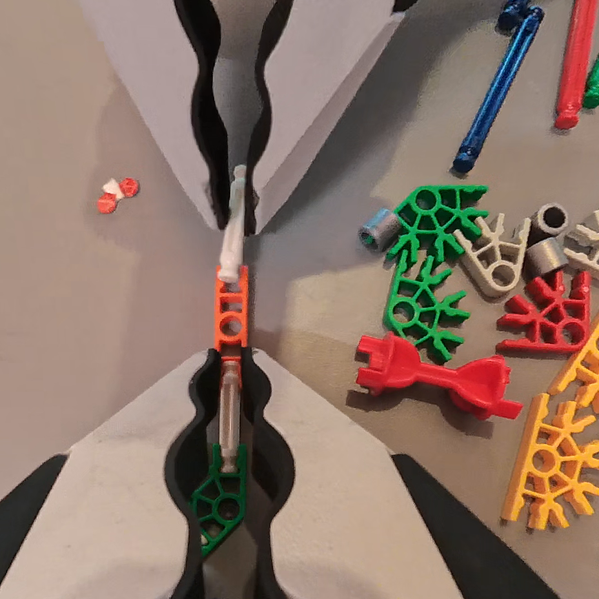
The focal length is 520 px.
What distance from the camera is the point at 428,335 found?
15.8 cm

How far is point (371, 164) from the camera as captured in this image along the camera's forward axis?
7.11 inches

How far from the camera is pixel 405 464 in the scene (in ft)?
0.301

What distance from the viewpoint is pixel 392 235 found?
0.167 m

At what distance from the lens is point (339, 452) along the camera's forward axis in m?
0.093

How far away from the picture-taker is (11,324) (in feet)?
0.510

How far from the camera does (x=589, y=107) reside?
0.191m

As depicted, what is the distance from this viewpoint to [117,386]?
15.2 cm

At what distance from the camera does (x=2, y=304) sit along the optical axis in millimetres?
157

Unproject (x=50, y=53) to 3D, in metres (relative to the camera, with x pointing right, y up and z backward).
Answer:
(-0.085, 0.078, -0.185)
